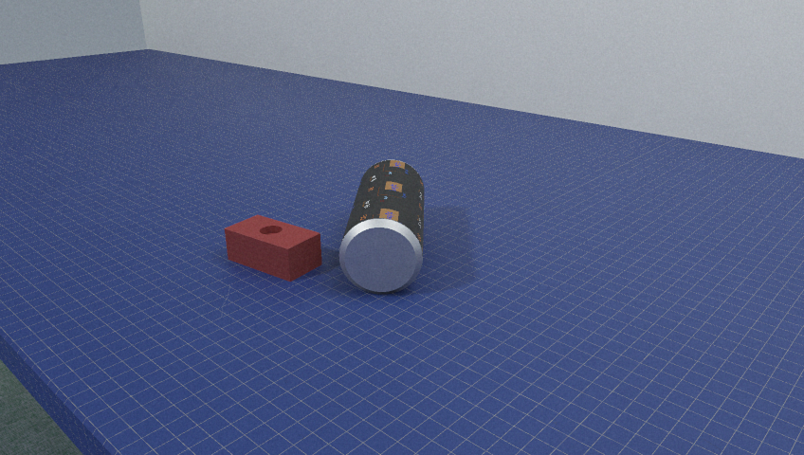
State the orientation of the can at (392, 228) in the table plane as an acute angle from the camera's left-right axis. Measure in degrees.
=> 88
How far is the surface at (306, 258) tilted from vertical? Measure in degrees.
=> 0
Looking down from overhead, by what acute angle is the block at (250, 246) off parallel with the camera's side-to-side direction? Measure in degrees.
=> 35
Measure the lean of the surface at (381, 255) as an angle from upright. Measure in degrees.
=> 0
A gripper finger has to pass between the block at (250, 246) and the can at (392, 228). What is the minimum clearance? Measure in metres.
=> 0.02
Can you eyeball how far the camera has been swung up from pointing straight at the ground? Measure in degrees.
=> 67
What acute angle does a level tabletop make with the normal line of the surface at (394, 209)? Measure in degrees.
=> 72
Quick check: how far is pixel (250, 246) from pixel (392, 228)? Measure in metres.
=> 0.11
